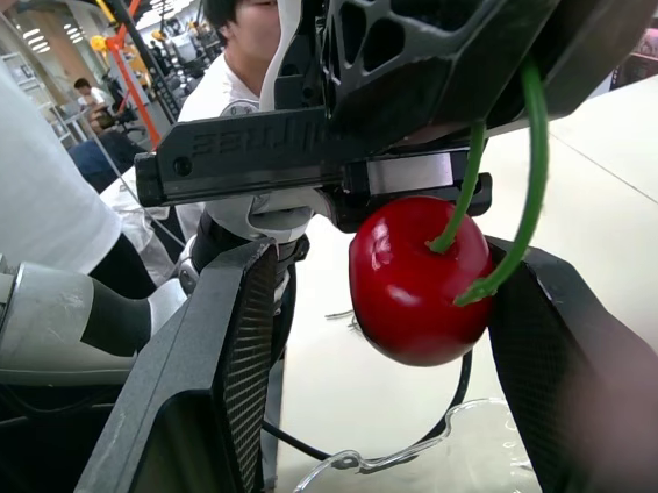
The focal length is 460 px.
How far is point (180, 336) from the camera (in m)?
0.061
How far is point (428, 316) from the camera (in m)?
0.077
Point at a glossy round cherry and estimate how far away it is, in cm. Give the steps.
Pixel: (409, 278)
Edge pixels: (421, 197), (421, 365)
Apparent size = 365 - 197 = 168 px
Real size ≈ 3.1 cm
Depth = focal length · real size / apparent size = 460 · 3.1 / 168 = 8.5 cm
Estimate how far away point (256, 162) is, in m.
0.101
